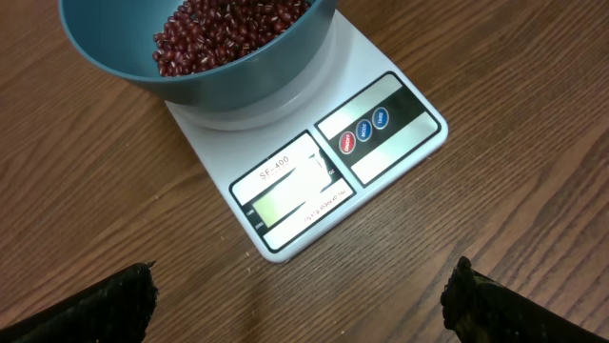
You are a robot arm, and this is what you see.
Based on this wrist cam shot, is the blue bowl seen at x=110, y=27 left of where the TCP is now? yes
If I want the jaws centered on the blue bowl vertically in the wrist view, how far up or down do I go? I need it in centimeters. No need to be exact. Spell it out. up: seven centimetres
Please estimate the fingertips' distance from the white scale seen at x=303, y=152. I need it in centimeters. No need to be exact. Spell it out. twelve centimetres
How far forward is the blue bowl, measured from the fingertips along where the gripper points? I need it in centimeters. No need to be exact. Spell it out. fifteen centimetres
